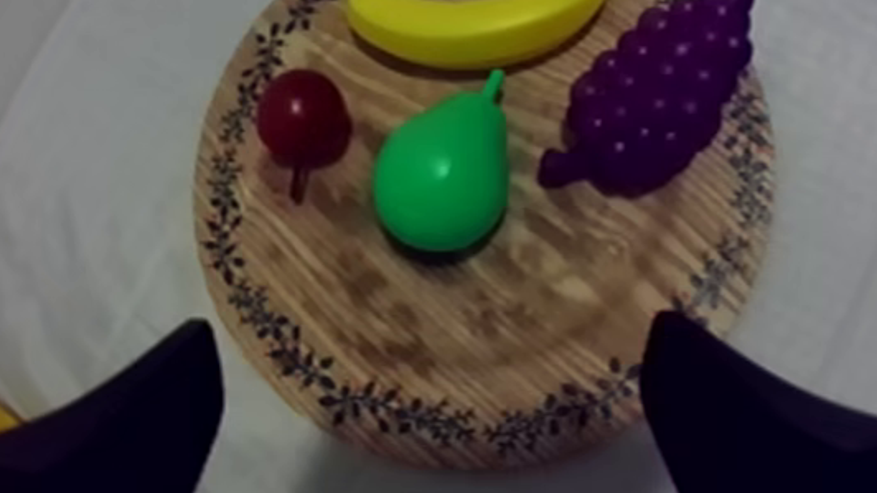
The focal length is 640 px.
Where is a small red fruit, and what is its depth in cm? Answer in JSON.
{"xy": [305, 117], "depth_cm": 32.9}
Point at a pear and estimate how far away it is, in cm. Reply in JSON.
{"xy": [444, 178], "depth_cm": 28.6}
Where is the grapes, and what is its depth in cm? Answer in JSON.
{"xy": [656, 88], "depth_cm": 27.8}
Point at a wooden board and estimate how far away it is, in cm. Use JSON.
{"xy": [531, 320], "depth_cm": 31.8}
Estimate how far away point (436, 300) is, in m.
0.33
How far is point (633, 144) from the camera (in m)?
0.29
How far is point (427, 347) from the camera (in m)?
0.33
